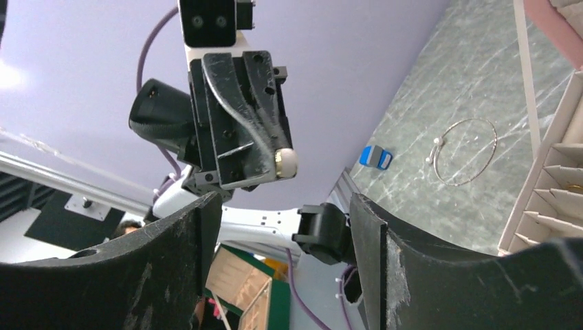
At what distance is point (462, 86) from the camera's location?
503 millimetres

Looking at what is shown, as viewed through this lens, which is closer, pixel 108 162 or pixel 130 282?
pixel 130 282

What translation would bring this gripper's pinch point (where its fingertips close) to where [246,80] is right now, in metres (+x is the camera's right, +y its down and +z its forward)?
(-0.031, -0.080, 0.069)

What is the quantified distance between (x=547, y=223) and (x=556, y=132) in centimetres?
7.7

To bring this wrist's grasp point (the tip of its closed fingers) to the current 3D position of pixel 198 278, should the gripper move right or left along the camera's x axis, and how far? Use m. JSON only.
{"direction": "left", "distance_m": 0.033}

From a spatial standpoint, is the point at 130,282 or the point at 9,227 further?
the point at 9,227

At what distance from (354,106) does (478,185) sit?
0.396 m

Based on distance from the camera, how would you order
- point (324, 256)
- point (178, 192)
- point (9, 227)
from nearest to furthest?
1. point (178, 192)
2. point (324, 256)
3. point (9, 227)

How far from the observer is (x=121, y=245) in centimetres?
8.4

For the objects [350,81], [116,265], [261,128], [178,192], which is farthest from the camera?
[350,81]

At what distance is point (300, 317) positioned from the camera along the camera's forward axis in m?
0.698

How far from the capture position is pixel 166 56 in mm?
660

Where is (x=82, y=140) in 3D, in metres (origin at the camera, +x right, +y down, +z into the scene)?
(-0.520, -0.056, 0.718)

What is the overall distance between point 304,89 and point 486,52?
0.372m

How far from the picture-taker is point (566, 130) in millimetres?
246

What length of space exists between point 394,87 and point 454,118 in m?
0.264

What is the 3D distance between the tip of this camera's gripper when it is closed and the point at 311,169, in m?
0.646

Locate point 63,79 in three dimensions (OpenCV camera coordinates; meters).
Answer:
(-0.526, -0.190, 0.664)

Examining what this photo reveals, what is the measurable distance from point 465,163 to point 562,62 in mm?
160

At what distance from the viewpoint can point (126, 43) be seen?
0.648 metres

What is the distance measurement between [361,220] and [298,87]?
0.629 meters

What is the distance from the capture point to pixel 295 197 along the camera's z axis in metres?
0.820

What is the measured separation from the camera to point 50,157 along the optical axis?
72.9 cm

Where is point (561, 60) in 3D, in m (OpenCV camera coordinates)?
(0.319, -0.125, 0.356)

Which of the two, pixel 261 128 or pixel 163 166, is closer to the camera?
pixel 261 128

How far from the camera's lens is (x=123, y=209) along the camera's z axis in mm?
773

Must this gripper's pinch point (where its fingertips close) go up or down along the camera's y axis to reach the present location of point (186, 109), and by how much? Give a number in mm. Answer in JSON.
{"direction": "up", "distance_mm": 71}
